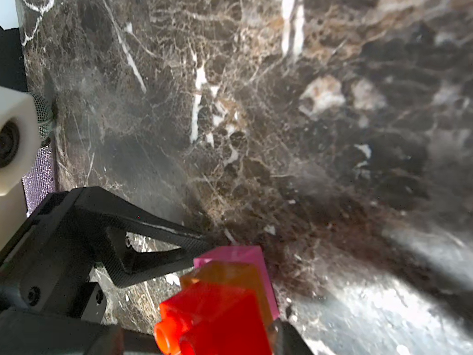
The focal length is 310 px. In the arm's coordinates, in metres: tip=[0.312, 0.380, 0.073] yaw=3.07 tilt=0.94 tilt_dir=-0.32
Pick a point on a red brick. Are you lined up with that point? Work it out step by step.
Red brick: at (219, 336)
Going straight down, the gripper lands at: (224, 318)
Gap right in the image ~ 0.003 m
Gap up in the image ~ -0.002 m
Image right, in the arm's axes = (cos(yaw), sin(yaw)) = (cos(3.07), sin(3.07)) = (-0.997, 0.072)
Image up, in the arm's axes = (-sin(yaw), cos(yaw)) = (-0.072, -0.997)
Move = gap right * image right + gap up * image up = 0.003 * (-0.997, 0.072) + (-0.002) * (-0.072, -0.997) = (-0.003, 0.002) m
Target = tip + move = (0.312, 0.380) + (-0.003, 0.002) = (0.309, 0.382) m
Length of the move = sqrt((-0.003)**2 + 0.002**2) = 0.004 m
Lined up (within 0.02 m)? 0.004 < 0.02, so yes
